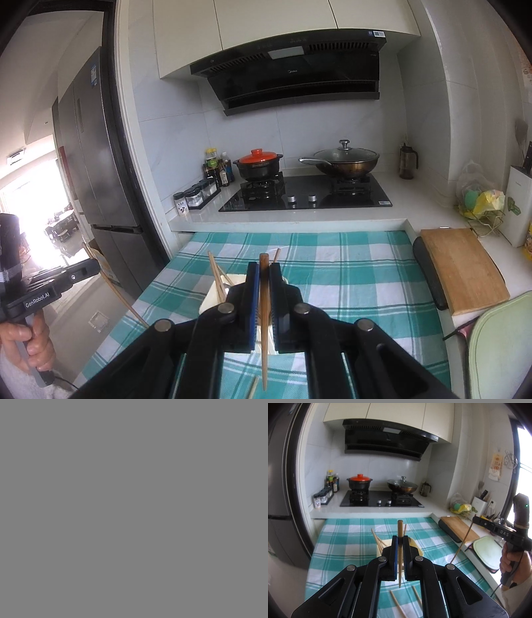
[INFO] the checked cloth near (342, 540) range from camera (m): 0.499
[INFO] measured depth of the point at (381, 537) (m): 0.590
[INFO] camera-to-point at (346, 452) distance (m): 0.832
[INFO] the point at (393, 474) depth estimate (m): 1.204
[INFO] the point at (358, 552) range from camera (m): 0.458
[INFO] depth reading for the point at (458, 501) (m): 0.920
